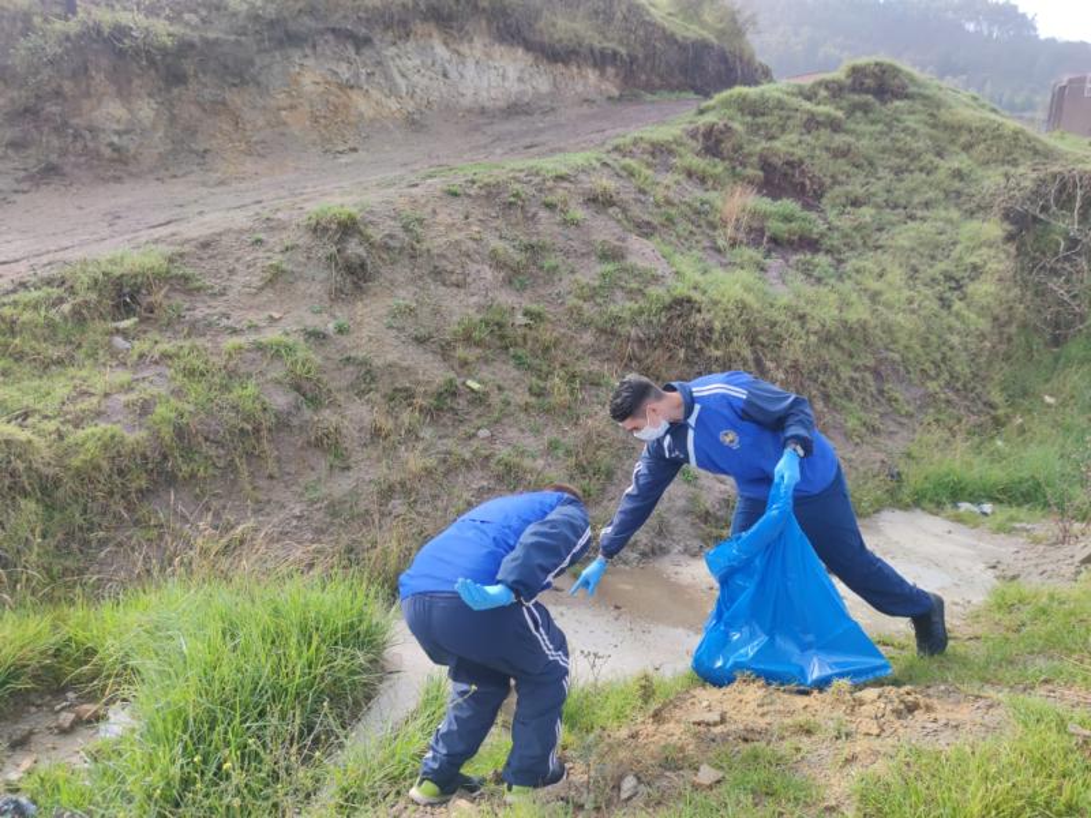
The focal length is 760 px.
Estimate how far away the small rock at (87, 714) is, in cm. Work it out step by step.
Edges: (75, 715), (105, 710)
Physical span ~ 12.7 cm
Span in the image = sqrt((105 - 75)**2 + (715 - 710)**2) = 30 px
Depth = focal length * physical span / span in the image = 760 * 12.7 / 30 = 321.7 cm
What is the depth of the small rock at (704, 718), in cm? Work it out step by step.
Edges: (689, 718), (724, 718)
Physical span ~ 13.6 cm
Span in the image = 724 - 689 = 35 px
Depth = focal length * physical span / span in the image = 760 * 13.6 / 35 = 295.3 cm
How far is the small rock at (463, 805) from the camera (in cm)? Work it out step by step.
Edges: (446, 806), (480, 806)
Physical span ~ 11.7 cm
Span in the image = 480 - 446 = 34 px
Depth = focal length * physical span / span in the image = 760 * 11.7 / 34 = 261.5 cm
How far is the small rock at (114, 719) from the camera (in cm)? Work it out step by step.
Edges: (100, 723), (134, 723)
Physical span ~ 13.2 cm
Span in the image = 134 - 100 = 34 px
Depth = focal length * physical span / span in the image = 760 * 13.2 / 34 = 295.1 cm
